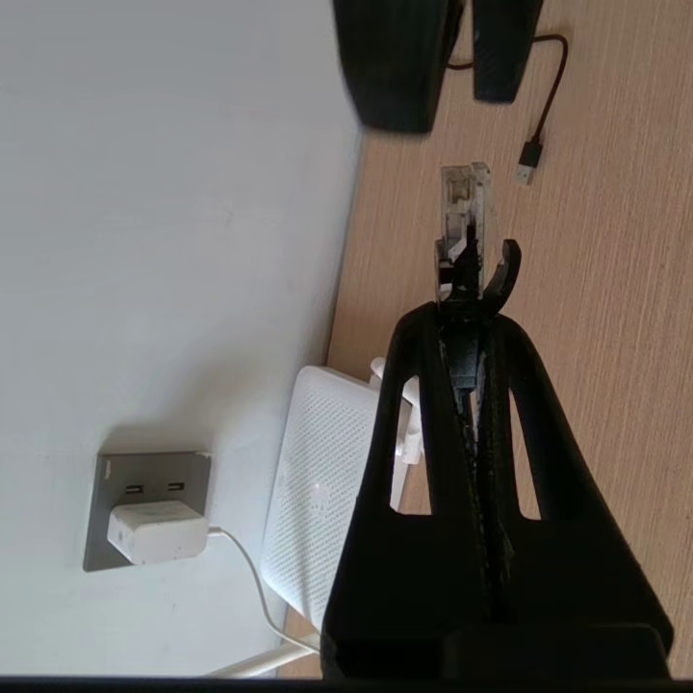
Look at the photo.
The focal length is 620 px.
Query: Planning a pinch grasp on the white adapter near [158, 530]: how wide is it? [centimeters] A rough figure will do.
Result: 4 cm
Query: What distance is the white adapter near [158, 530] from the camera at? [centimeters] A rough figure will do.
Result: 44 cm
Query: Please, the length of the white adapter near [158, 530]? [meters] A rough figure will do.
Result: 0.07 m
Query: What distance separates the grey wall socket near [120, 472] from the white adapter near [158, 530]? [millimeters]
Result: 53 mm
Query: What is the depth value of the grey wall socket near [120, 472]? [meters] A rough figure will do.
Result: 0.45 m
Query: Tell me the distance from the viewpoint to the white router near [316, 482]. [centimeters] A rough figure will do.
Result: 51 cm
